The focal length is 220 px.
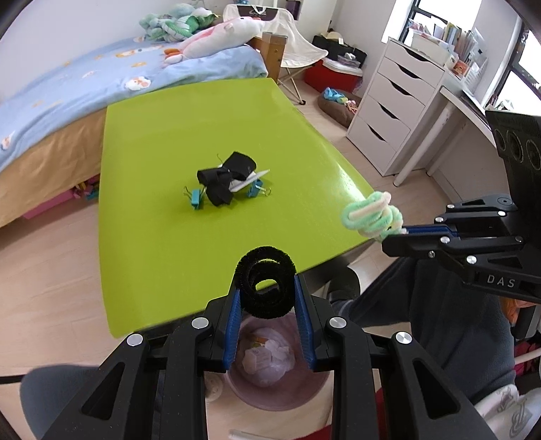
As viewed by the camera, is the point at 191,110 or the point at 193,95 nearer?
the point at 191,110

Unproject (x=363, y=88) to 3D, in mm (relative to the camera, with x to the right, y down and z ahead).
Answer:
(779, -1117, 1481)

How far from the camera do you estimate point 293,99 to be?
1338 millimetres

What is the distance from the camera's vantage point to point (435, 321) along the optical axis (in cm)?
20.6

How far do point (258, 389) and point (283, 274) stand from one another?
47.2cm

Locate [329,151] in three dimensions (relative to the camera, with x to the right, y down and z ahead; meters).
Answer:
(0.122, -0.143, 0.428)

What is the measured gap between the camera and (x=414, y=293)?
0.261m

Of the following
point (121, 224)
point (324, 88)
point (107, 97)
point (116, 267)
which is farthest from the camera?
point (324, 88)

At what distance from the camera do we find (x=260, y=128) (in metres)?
0.421

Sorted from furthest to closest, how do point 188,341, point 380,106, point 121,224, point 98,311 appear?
point 380,106, point 98,311, point 121,224, point 188,341

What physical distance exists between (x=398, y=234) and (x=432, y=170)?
4.913 feet

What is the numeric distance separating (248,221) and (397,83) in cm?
101.3

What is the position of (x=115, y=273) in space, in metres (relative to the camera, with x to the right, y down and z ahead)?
(-0.196, 0.066, 0.220)

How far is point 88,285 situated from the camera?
20.08 inches

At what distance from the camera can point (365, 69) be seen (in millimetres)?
1360

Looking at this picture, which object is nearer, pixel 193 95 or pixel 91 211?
pixel 193 95

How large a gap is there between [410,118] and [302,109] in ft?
2.373

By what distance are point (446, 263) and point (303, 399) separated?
14.78 inches

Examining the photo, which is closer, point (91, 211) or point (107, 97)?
point (107, 97)

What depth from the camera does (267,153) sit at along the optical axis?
0.378 metres

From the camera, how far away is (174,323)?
20.9cm

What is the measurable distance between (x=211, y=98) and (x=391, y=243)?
51.1 centimetres

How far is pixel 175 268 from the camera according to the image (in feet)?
0.771
